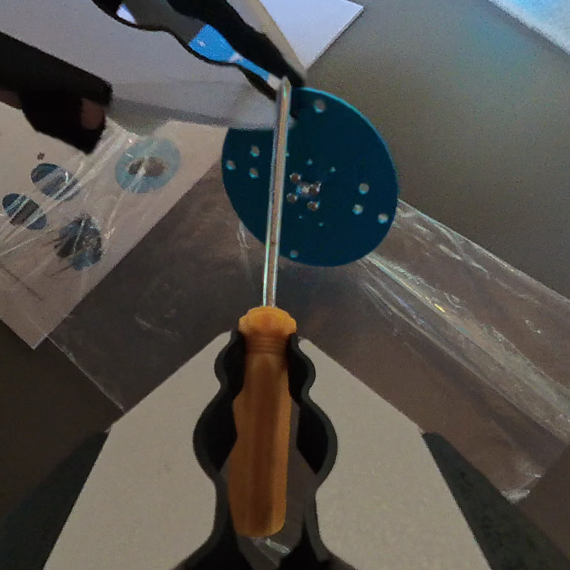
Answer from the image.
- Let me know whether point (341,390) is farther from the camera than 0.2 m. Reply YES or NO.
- NO
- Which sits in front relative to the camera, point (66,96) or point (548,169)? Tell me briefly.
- Between point (66,96) and point (548,169), the one that comes first in depth is point (66,96).
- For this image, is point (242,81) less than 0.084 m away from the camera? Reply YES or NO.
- NO
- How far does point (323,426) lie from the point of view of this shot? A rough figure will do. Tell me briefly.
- In this image, the depth of point (323,426) is roughly 0.09 m.
